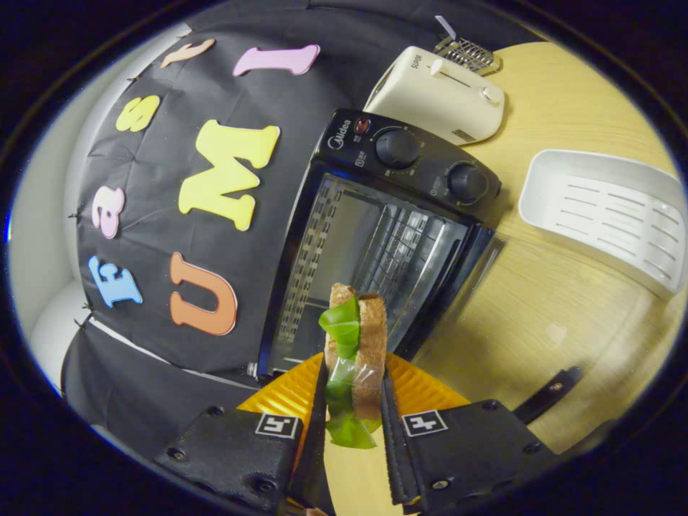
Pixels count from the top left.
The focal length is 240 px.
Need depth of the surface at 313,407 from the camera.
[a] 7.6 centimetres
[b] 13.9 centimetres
a
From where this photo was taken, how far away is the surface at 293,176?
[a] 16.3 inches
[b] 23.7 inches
b
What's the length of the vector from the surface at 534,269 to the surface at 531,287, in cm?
1.9 centimetres
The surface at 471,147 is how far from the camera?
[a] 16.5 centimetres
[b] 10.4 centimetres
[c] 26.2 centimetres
c
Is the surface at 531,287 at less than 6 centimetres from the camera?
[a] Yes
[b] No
b
